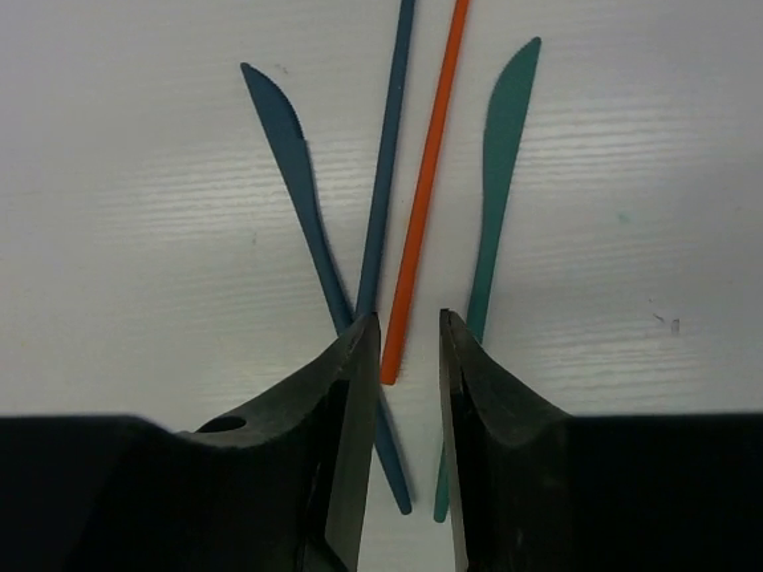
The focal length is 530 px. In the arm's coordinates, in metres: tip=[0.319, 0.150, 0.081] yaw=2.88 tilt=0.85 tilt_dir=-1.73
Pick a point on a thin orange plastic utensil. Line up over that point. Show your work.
Thin orange plastic utensil: pixel (402, 300)
Spot straight below the gripper: (431, 302)
Error right in the picture ≈ -0.011 m
Error up in the picture ≈ 0.001 m
Picture right, in the arm's axes = (cos(yaw), sin(yaw)) = (cos(2.88), sin(2.88)) = (-0.966, 0.259)
Picture up, in the arm's axes = (-sin(yaw), cos(yaw)) = (-0.259, -0.966)
Move = error right × picture right + error up × picture up = -0.011 × (-0.966, 0.259) + 0.001 × (-0.259, -0.966) = (0.010, -0.004) m
Goal = tip + move = (0.319, 0.150) + (0.010, -0.004) = (0.329, 0.146) m
Length of the move = √(0.010² + (-0.004)²) = 0.011 m
Lined up already (within 0.02 m)? 0.011 < 0.02, so yes
